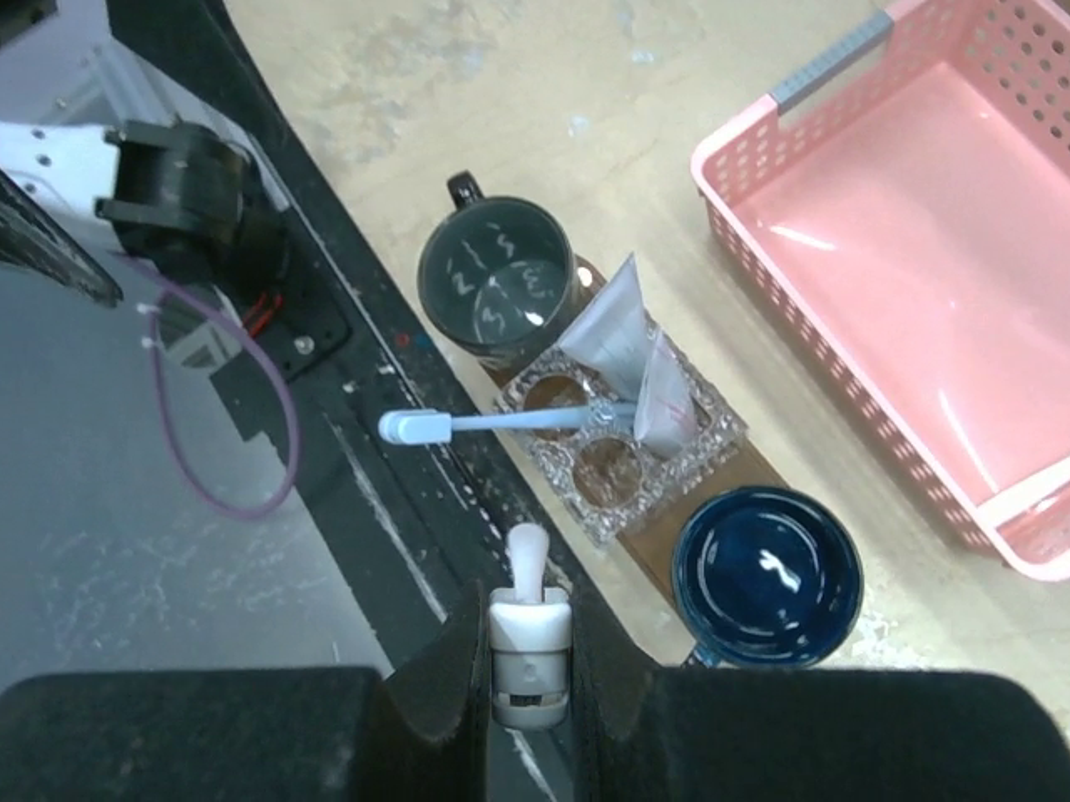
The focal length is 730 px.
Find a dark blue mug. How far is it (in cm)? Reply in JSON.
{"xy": [766, 568], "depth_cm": 38.0}
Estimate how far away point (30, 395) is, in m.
0.607
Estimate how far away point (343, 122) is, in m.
0.590
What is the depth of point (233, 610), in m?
0.524
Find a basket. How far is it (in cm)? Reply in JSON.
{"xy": [973, 204], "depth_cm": 46.1}
